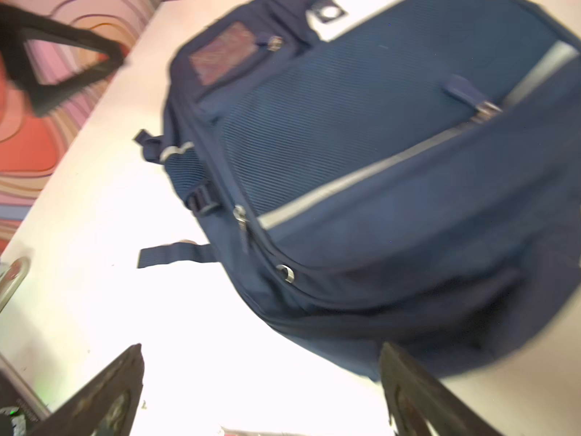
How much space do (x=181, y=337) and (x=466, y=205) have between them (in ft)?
0.951

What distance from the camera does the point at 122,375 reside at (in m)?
0.076

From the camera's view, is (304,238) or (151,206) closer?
(304,238)

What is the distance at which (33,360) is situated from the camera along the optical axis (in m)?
0.292

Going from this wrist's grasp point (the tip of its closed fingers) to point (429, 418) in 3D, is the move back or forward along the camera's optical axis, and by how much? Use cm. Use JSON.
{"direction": "back", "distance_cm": 2.2}

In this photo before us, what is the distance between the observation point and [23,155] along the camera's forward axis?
1.366 ft

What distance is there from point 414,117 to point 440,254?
3.67 inches

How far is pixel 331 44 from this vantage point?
22.0 cm

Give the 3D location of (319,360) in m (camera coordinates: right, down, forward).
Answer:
(0.026, 0.127, 0.238)

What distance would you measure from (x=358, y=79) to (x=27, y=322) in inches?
20.03

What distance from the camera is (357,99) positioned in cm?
20.0

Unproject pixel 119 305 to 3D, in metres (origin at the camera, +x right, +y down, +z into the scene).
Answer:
(-0.223, 0.105, 0.297)

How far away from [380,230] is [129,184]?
0.381m

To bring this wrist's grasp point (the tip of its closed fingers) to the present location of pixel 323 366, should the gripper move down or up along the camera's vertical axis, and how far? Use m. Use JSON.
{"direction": "down", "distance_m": 0.080}

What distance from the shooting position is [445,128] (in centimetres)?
18.2

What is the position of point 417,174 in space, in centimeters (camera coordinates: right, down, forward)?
(8.5, -2.7, 17.5)

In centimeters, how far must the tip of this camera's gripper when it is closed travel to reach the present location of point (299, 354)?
16.6

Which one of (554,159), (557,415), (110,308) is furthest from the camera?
(110,308)

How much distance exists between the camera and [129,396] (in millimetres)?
80

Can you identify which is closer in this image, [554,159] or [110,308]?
[554,159]

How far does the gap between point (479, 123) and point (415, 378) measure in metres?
0.170

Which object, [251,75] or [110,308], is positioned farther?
[110,308]

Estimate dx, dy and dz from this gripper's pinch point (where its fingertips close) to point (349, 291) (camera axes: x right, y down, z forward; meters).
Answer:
(0.050, -0.002, 0.085)

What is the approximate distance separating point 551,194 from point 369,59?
154mm

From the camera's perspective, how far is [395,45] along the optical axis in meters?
0.211

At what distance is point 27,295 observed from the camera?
333 mm

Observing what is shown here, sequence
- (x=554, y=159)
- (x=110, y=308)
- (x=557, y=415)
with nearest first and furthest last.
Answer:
(x=554, y=159), (x=557, y=415), (x=110, y=308)
